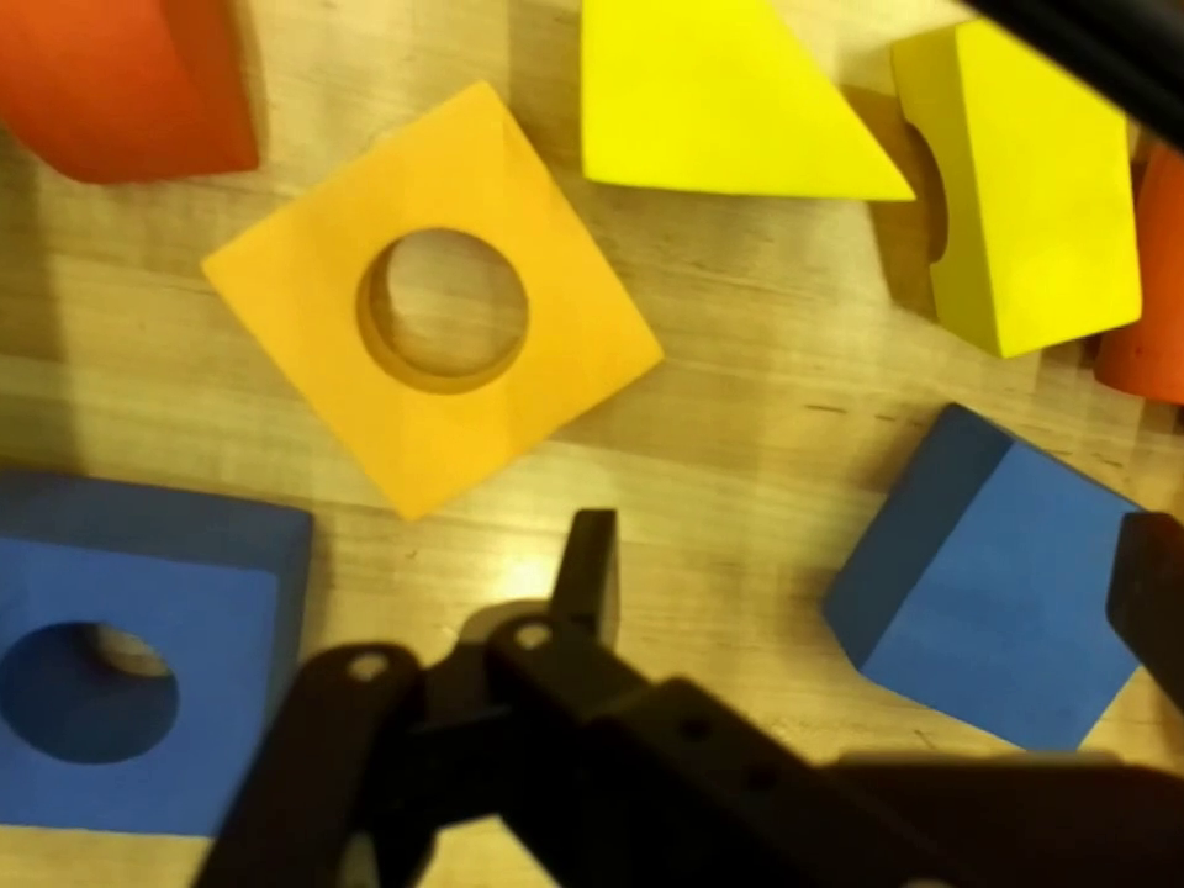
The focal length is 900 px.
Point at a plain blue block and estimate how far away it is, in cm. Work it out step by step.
Pixel: (1008, 606)
Opposite edges: (874, 519), (1136, 667)
Apparent size = √((1136 - 874)² + (667 - 519)²) = 301 px
Physical size ≈ 8.4 cm
Distance = focal length · physical size / apparent size = 900 · 8.4 / 301 = 25.1 cm
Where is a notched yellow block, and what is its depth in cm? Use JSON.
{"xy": [1053, 197], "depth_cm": 20.8}
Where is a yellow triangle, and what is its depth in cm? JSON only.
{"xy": [713, 111], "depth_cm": 19.2}
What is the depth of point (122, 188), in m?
0.210
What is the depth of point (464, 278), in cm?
22.9
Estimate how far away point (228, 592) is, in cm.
20.6
